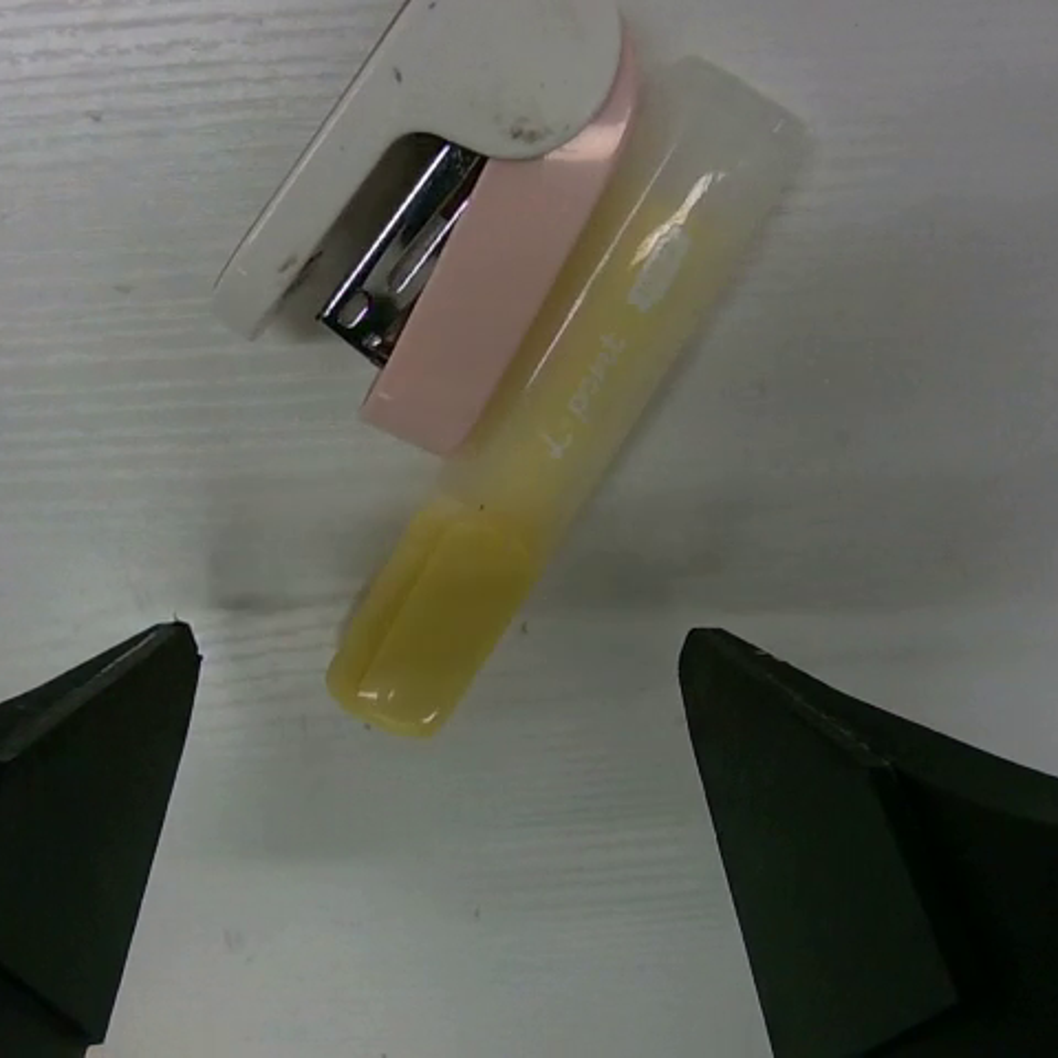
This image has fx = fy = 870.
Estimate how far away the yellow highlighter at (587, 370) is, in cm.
13.5
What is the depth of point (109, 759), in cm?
11.2
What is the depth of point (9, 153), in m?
0.13
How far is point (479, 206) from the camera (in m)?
0.11
